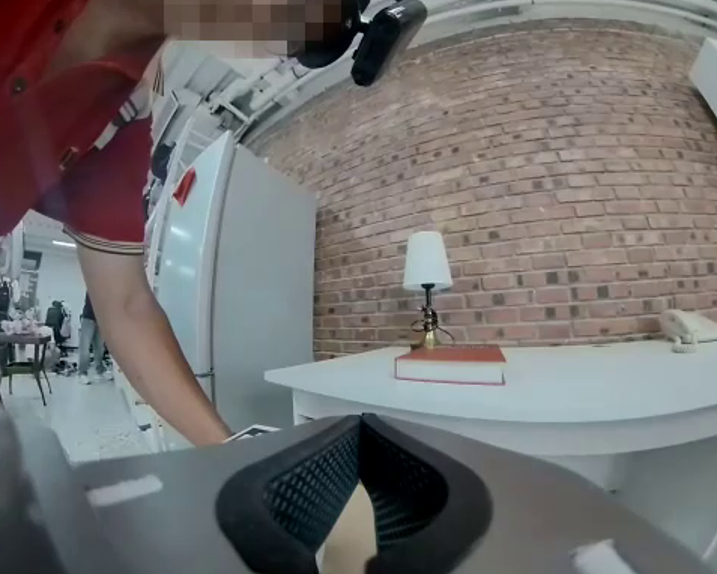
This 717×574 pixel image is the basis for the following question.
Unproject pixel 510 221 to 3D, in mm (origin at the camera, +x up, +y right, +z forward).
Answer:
(253, 559, 739)

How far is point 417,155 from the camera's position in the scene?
3.222 feet

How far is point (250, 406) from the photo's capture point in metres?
0.704

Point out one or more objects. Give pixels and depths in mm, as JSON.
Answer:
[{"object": "lamp", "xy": [426, 283], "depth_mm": 667}, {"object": "red book", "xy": [451, 365], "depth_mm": 310}]

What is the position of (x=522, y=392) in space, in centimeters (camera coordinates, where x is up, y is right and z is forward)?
(-12.8, 20.3, 22.4)

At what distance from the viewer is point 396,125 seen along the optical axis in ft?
3.510

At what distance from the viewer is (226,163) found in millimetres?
705

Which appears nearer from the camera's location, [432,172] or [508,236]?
[508,236]

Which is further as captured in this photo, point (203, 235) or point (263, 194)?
point (263, 194)

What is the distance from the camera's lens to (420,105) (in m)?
1.010

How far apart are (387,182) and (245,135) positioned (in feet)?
6.038

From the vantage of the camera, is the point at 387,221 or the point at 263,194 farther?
the point at 387,221

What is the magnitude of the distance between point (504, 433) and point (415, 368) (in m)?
0.159

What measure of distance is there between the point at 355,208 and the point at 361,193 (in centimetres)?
8.4

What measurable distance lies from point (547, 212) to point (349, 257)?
85.7 centimetres

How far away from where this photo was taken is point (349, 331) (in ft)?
3.400

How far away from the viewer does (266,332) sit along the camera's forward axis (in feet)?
2.705

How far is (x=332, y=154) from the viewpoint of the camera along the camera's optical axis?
1276 millimetres
